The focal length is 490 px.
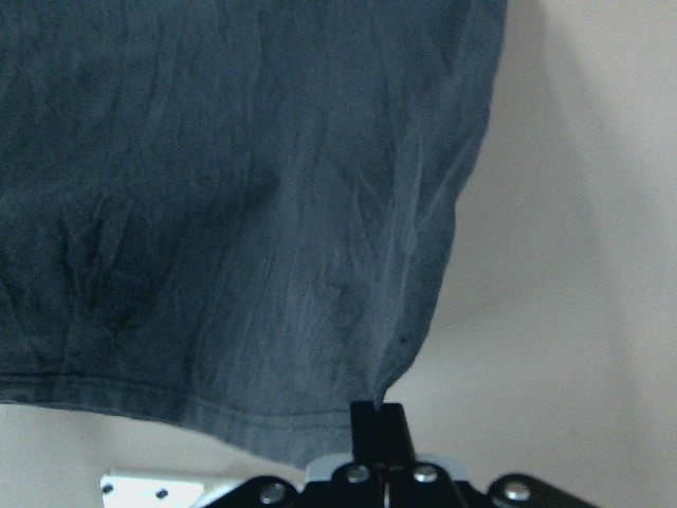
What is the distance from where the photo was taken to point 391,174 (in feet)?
0.928

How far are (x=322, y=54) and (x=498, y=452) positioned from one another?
292 mm

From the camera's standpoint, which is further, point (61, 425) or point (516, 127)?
point (61, 425)

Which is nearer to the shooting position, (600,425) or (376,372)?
(376,372)

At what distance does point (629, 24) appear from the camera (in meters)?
0.292

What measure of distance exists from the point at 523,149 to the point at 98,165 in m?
0.274

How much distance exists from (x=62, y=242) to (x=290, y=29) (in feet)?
0.642

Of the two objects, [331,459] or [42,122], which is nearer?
[331,459]

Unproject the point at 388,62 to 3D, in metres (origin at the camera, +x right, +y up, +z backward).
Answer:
(0.028, 0.108, -0.279)

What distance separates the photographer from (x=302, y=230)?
0.291m

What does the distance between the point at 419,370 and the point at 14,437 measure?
426mm

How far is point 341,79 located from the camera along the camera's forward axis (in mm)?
286

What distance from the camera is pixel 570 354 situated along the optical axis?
0.327 m

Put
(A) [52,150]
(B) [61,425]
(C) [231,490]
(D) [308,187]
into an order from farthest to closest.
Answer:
(B) [61,425]
(A) [52,150]
(D) [308,187]
(C) [231,490]

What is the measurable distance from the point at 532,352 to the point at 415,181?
158mm

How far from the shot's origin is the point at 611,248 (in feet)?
1.029

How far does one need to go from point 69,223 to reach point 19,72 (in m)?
0.109

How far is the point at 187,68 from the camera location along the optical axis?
30.6 cm

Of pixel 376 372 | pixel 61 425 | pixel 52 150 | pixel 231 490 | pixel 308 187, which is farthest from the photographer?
pixel 61 425

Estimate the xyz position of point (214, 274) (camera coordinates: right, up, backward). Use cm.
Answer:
(-7.7, -1.4, -30.1)

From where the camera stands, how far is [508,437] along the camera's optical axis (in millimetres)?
343

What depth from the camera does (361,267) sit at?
28.1 centimetres

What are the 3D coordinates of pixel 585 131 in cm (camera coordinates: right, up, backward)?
(15.5, 7.6, -30.8)
